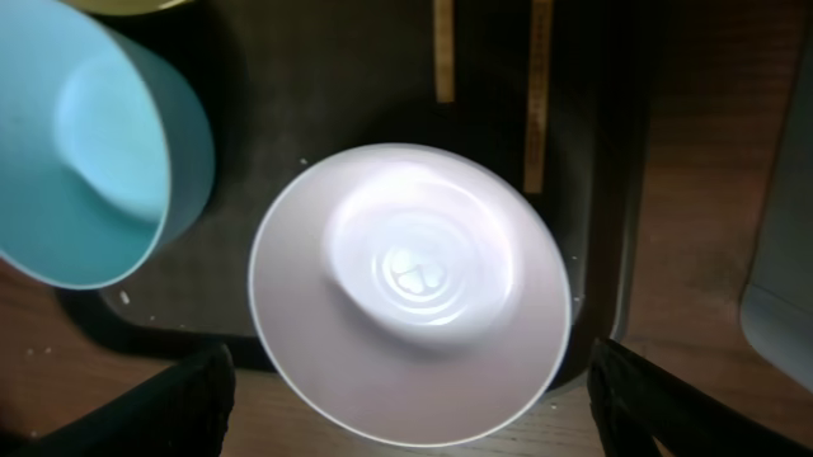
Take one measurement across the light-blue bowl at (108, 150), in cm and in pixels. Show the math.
Physical size: about 10.5 cm
Opposite edges: (107, 29), (107, 283)
Apparent size = 283 - 29 = 254 px
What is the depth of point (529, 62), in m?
0.164
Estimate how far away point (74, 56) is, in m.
0.190
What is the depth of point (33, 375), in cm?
27.4
